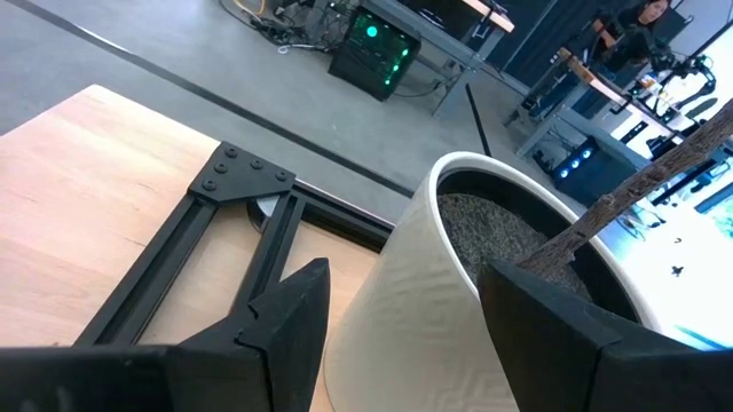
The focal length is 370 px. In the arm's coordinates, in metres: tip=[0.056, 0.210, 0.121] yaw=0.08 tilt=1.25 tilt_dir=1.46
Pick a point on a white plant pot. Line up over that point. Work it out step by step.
White plant pot: at (459, 285)
Spot straight below the gripper: below the picture
Gap right in the picture ≈ 0.022 m
Gap up in the picture ≈ 0.005 m
Picture right, in the arm's axes = (cos(yaw), sin(yaw)) = (cos(0.08), sin(0.08)) = (0.997, 0.080)
Picture up, in the arm's axes = (-sin(yaw), cos(yaw)) = (-0.080, 0.997)
Move = gap right × picture right + gap up × picture up = 0.022 × (0.997, 0.080) + 0.005 × (-0.080, 0.997) = (0.022, 0.007) m
New position = tip + move = (0.056, 0.210) + (0.022, 0.007) = (0.078, 0.217) m
Length of the move = √(0.022² + 0.007²) = 0.023 m
Lined up to begin with (within 0.02 m)? 0.023 ≥ 0.02, so no
